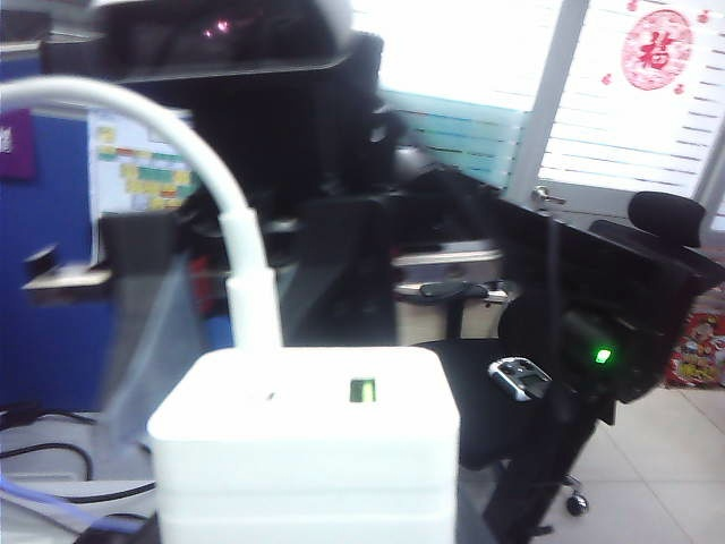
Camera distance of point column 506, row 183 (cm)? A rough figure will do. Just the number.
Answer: 194
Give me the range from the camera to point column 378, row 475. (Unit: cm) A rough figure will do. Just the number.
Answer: 7
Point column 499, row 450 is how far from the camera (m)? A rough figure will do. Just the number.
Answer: 1.34
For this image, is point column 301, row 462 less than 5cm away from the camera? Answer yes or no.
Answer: no
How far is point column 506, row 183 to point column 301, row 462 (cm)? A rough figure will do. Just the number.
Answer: 197
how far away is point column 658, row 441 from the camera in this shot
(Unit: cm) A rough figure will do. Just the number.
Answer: 199
